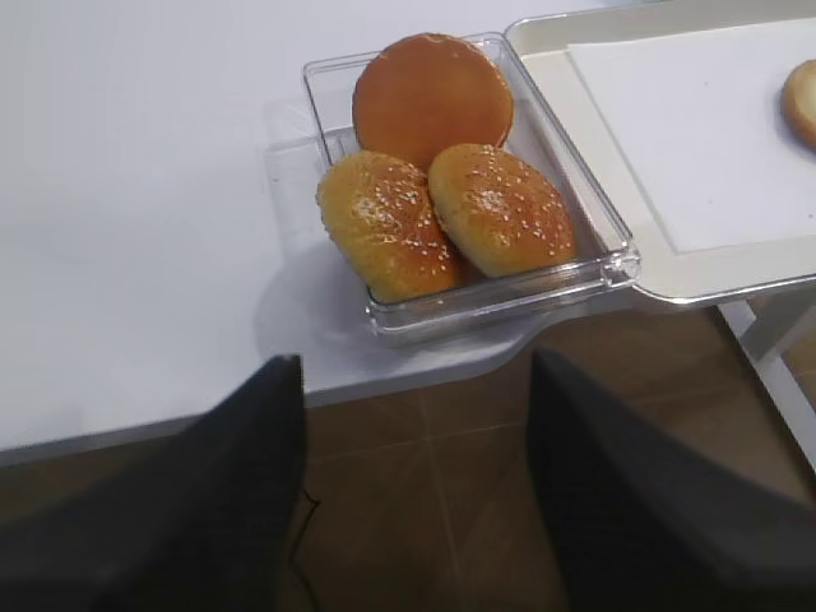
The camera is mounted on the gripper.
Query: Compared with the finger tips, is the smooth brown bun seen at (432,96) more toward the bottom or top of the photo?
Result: top
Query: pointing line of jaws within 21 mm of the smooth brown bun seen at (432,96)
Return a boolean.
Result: false
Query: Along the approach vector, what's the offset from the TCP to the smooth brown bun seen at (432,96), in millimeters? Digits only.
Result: 213
